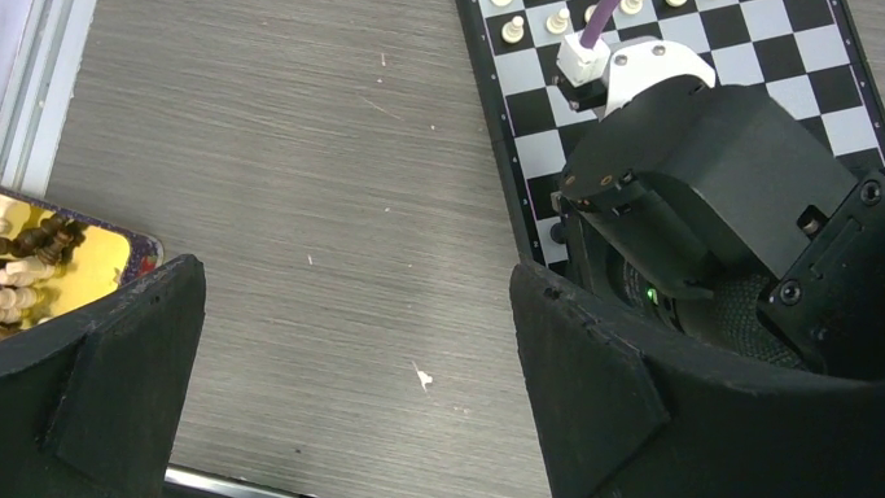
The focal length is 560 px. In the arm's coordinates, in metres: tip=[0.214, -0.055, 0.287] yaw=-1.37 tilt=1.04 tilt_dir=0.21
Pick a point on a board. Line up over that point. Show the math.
Board: at (771, 33)
Spot straight below the gripper: (367, 288)
Gap right in the picture ≈ 0.303 m
Gap up in the picture ≈ 0.186 m
Picture right, in the arm's axes = (cos(yaw), sin(yaw)) = (cos(-1.37), sin(-1.37)) = (0.199, -0.980)
Picture up, in the arm's axes = (-sin(yaw), cos(yaw)) = (0.980, 0.199)
Move = gap right × picture right + gap up × picture up = 0.303 × (0.199, -0.980) + 0.186 × (0.980, 0.199) = (0.243, -0.260) m
Goal = tip + move = (0.214, -0.055) + (0.243, -0.260) = (0.457, -0.315) m
Length of the move = √(0.243² + (-0.260)²) = 0.356 m
Lined up already (within 0.02 m)? 0.356 ≥ 0.02, so no
